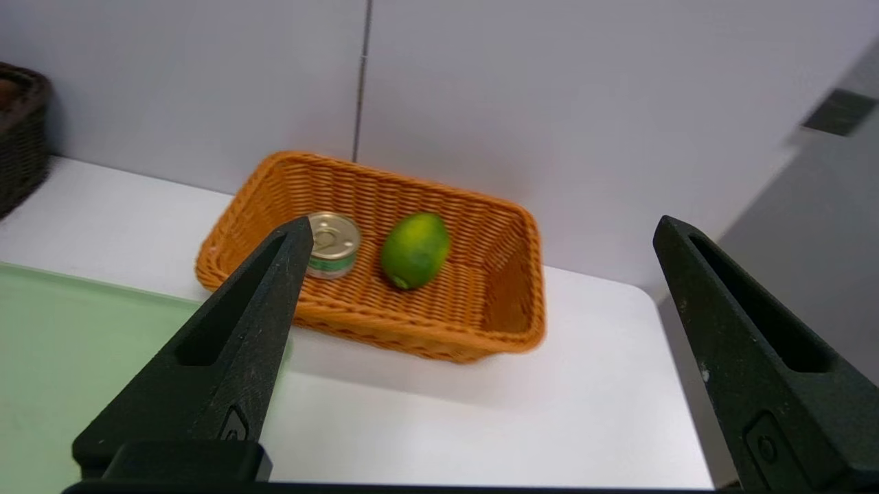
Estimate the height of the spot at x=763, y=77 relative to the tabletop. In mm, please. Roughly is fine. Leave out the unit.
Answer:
281
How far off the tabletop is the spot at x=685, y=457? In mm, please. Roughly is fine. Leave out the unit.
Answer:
0
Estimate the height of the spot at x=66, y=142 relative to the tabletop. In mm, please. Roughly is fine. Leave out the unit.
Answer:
28
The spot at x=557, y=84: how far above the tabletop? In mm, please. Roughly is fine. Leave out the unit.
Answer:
228
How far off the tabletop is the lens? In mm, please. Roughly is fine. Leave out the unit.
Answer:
380
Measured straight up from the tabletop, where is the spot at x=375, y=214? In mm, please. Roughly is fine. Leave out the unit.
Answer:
49
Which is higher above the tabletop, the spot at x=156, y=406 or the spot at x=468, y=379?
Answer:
spot at x=156, y=406
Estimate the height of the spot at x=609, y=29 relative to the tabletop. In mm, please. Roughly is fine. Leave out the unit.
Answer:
284
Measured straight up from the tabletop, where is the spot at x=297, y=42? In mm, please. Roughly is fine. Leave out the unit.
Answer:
203
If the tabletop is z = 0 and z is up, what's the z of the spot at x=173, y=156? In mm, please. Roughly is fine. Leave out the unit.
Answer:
41
